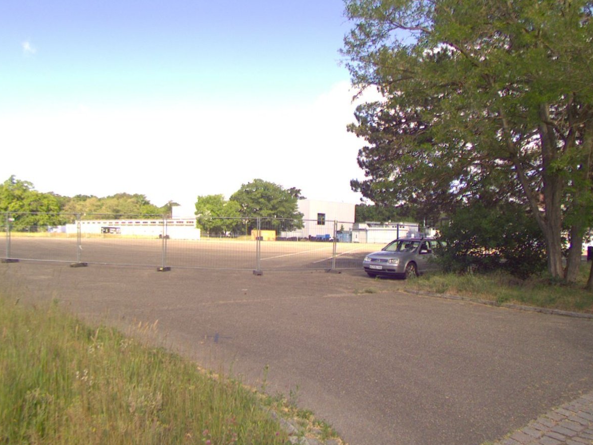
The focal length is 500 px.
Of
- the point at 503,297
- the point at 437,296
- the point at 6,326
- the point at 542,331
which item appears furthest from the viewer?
the point at 437,296

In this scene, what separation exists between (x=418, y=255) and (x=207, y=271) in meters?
7.50

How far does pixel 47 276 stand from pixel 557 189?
1451 cm

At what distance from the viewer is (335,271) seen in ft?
63.5

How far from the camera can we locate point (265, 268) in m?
20.4

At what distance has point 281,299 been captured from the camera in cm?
1105

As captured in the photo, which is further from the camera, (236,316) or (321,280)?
(321,280)

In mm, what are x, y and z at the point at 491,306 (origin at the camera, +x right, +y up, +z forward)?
(4325, -1824, 11422)

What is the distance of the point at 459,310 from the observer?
416 inches

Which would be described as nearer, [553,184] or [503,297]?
[503,297]

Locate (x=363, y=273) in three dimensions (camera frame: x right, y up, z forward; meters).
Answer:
(2.48, -1.85, 18.87)

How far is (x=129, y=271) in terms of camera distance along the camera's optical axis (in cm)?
1688

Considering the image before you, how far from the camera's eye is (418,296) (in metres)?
12.9

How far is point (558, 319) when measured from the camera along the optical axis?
10058mm

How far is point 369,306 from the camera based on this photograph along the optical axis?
1037cm

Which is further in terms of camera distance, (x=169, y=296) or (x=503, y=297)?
(x=503, y=297)

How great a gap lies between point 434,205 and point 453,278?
8777 mm

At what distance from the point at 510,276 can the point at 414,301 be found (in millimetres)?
4214

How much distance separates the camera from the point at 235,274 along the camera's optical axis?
1702 cm

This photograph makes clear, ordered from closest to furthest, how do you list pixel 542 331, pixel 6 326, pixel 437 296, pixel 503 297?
pixel 6 326
pixel 542 331
pixel 503 297
pixel 437 296

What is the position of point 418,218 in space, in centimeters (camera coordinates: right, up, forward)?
(529, 14, 2230)

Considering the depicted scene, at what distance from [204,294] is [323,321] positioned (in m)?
3.96

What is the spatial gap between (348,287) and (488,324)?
5.92 metres
